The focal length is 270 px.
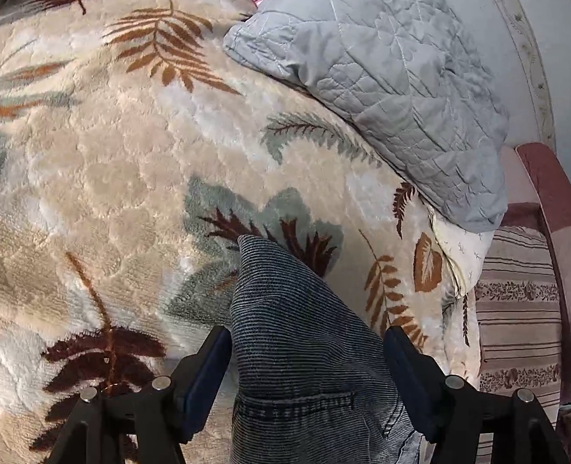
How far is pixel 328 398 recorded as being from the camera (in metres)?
0.102

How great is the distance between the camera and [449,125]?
32.8 cm

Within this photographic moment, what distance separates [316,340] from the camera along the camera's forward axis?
11.4 centimetres

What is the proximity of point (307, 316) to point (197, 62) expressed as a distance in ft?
0.761

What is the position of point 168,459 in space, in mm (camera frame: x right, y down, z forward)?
(-30, 53, 41)

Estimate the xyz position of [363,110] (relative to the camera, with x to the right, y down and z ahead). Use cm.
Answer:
(9.9, -16.3, 31.4)

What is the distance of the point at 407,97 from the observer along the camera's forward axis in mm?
291

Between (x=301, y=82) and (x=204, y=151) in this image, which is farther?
(x=301, y=82)

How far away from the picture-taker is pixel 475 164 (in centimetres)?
37.9

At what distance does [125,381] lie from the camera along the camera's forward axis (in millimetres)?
92

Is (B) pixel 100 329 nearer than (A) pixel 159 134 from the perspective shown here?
Yes

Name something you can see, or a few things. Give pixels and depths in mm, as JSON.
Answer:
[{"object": "jeans", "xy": [307, 331], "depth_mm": 114}, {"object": "striped cover", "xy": [519, 309], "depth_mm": 515}, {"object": "grey quilted pillow", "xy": [372, 71], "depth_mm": 264}]

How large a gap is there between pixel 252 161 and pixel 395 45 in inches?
9.84

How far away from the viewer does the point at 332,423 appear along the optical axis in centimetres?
9.8

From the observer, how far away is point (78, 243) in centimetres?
10.0

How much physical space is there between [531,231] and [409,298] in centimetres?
73.0

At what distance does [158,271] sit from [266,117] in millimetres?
178

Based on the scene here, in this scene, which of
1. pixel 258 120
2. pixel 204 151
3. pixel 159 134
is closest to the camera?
pixel 159 134
